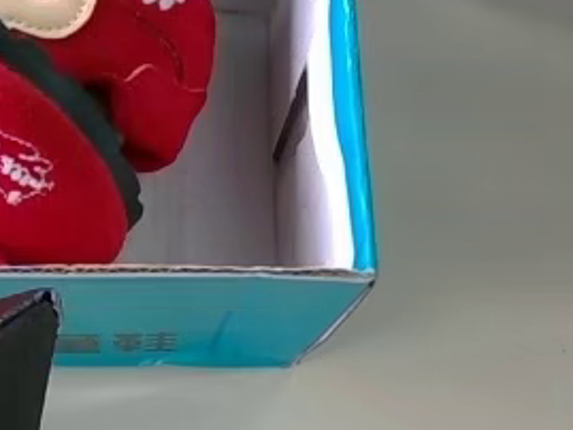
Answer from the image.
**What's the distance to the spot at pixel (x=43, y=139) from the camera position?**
approx. 187 millimetres

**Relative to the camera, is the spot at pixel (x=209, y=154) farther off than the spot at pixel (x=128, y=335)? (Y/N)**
Y

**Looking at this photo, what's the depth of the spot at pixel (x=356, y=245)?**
approx. 170 millimetres

